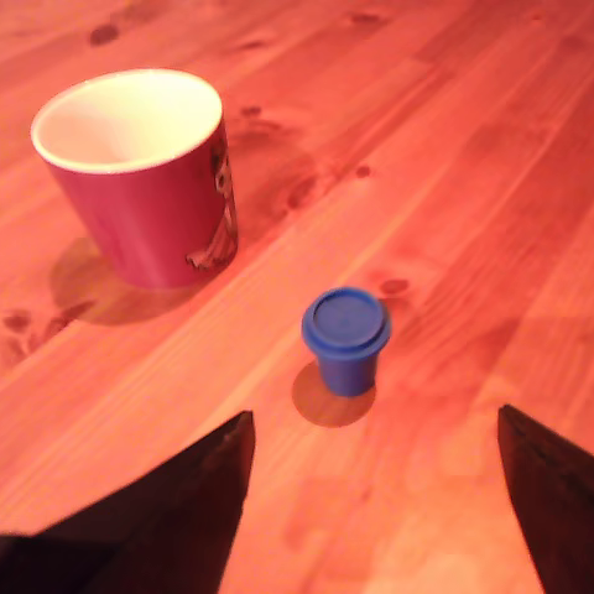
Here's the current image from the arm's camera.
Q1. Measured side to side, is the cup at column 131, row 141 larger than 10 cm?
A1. Nope.

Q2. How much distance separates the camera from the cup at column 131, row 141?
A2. Roughly 29.0 cm.

